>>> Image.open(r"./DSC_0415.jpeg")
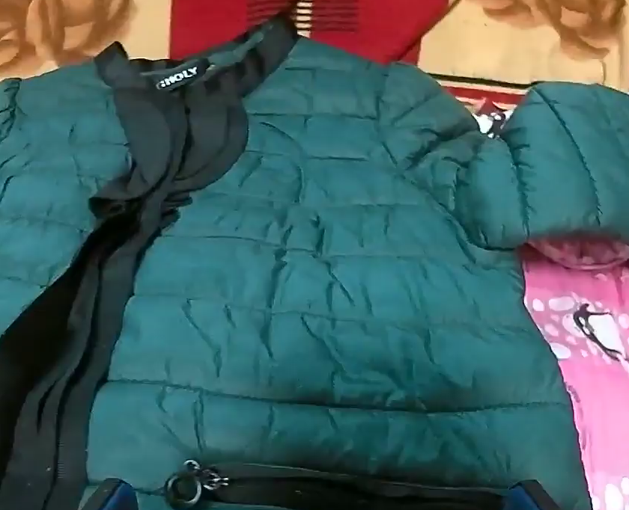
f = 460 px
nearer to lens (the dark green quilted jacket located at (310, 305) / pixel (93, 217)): The dark green quilted jacket located at (310, 305)
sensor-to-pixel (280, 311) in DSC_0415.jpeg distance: 8.1 in
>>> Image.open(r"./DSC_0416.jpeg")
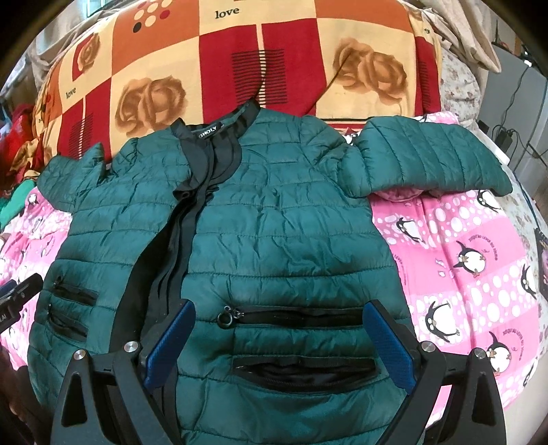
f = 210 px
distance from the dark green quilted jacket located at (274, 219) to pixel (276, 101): 11.2 in
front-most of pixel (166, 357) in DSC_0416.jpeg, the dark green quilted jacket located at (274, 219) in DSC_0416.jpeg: Pixel (166, 357) in DSC_0416.jpeg
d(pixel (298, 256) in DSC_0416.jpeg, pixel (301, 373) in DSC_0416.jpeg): 4.0 in
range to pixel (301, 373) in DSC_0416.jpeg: 5.2 in
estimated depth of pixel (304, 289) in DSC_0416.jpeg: 6.8 in
